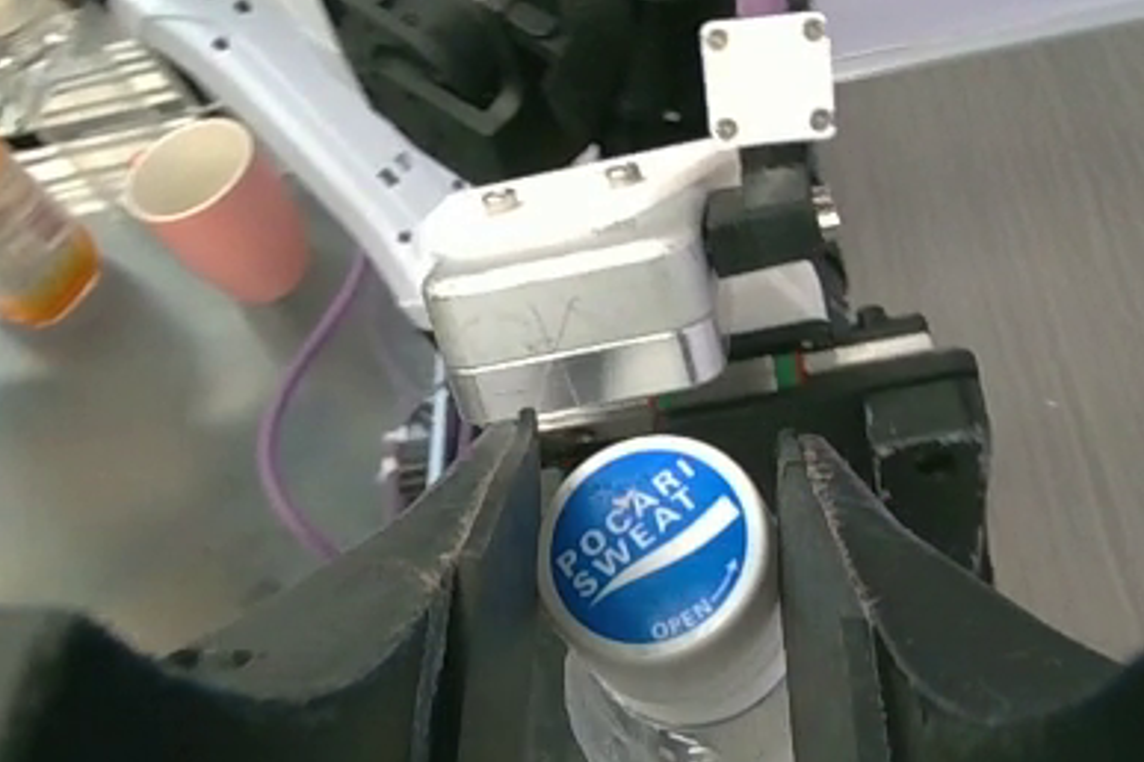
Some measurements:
Compute the real length of the cap at (x=660, y=598).
Answer:
3.4 cm
Estimate depth: the cap at (x=660, y=598).
Answer:
12.6 cm
Give your best guess for how wide the cap at (x=660, y=598) is.
Answer:
1.9 cm
